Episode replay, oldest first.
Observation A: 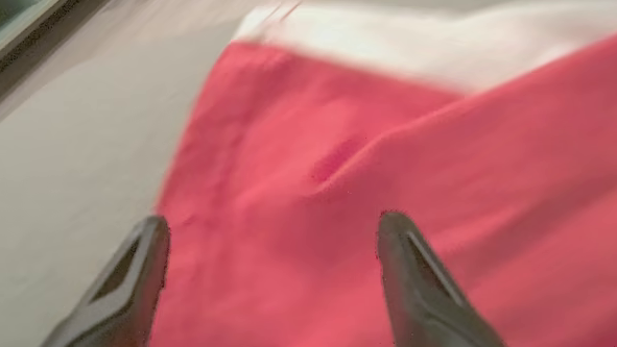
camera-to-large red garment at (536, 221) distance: 0.12 metres.
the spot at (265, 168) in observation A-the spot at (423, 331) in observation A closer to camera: The spot at (423, 331) in observation A.
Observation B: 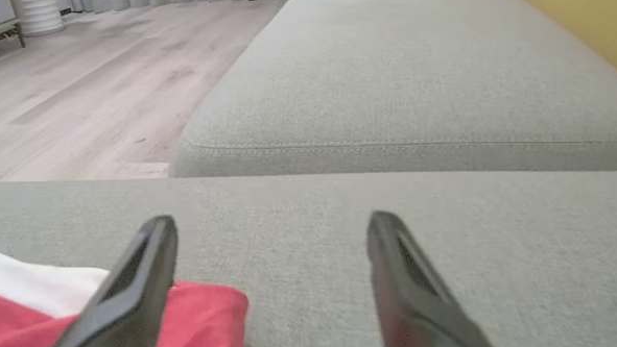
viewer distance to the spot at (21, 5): 2.74 metres.
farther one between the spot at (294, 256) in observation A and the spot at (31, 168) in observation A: The spot at (31, 168) in observation A.
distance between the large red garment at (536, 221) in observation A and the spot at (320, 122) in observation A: 0.06 metres.
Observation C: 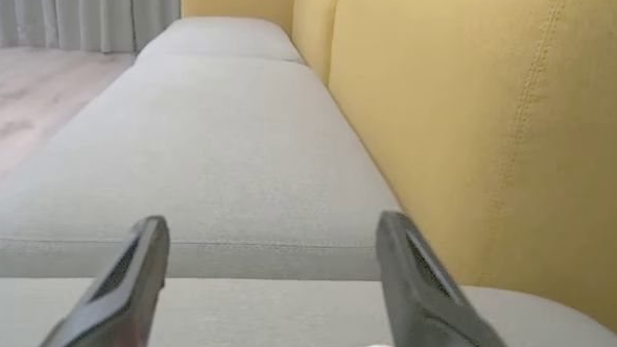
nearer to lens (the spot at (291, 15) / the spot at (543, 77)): The spot at (543, 77).
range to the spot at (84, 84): 2.53 metres.
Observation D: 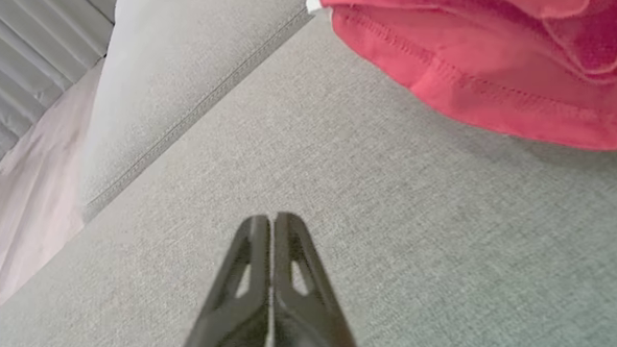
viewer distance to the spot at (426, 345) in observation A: 0.08 metres.
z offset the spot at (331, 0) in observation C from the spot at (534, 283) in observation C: 0.99 metres.
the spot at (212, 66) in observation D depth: 0.60 metres.
